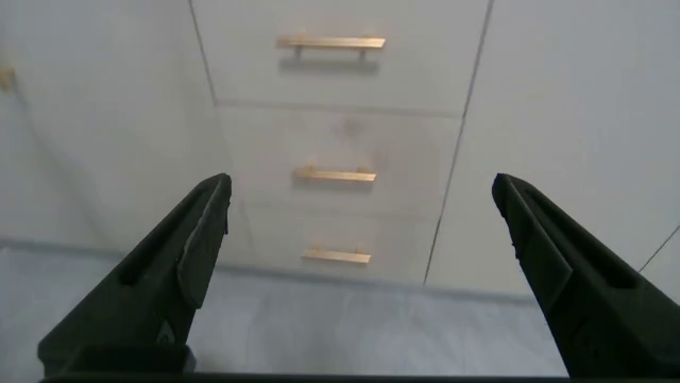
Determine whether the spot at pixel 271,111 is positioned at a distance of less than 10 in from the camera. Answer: no
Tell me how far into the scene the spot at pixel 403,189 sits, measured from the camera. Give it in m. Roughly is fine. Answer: about 0.65 m
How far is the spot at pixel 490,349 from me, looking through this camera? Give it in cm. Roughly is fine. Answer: about 80 cm
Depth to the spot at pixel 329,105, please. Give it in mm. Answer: about 552 mm
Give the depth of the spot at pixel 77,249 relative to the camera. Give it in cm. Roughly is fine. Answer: about 105 cm
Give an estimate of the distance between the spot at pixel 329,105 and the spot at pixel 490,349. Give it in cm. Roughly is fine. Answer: about 66 cm
